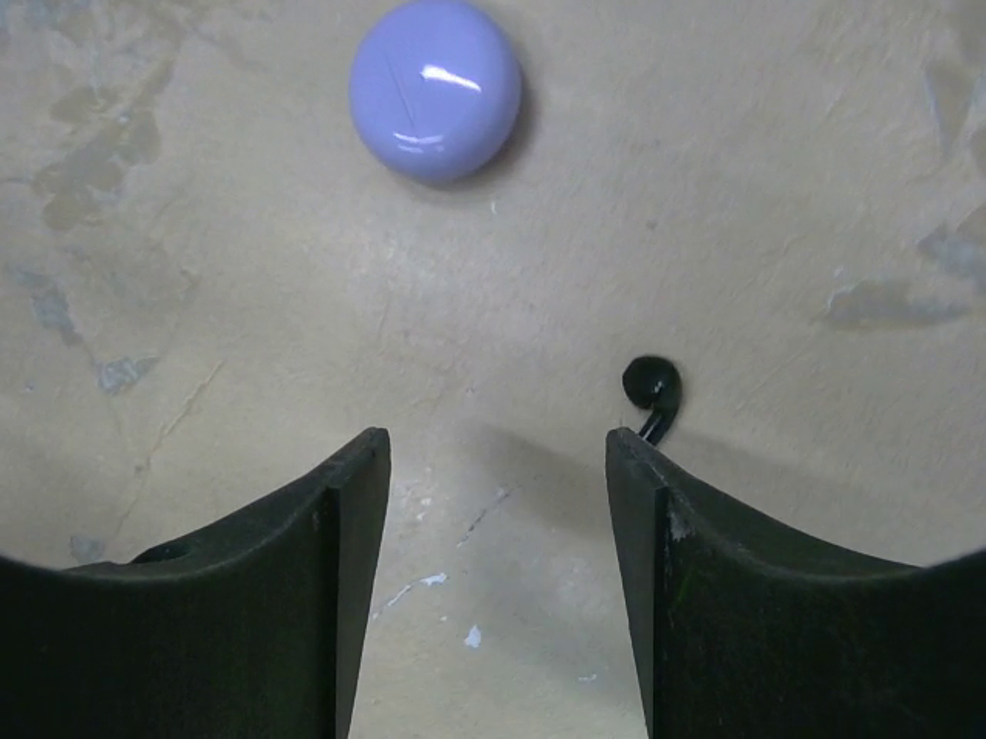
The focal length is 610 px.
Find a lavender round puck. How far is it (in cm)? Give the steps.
Position in the image: (436, 70)
Endpoints: (350, 91), (519, 91)
Apparent span = 519 - 350 = 169 px
True span: about 4.8 cm
Depth = focal length * true span / apparent span = 610 * 4.8 / 169 = 17.3 cm
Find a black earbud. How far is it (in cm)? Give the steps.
Position in the image: (652, 377)
Endpoints: (642, 355), (668, 428)
Apparent span = sqrt((668 - 642)^2 + (428 - 355)^2) = 77 px
True span: about 2.2 cm
Depth = focal length * true span / apparent span = 610 * 2.2 / 77 = 17.4 cm
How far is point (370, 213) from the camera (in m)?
0.191
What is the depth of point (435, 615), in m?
0.194
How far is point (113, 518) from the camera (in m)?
0.221
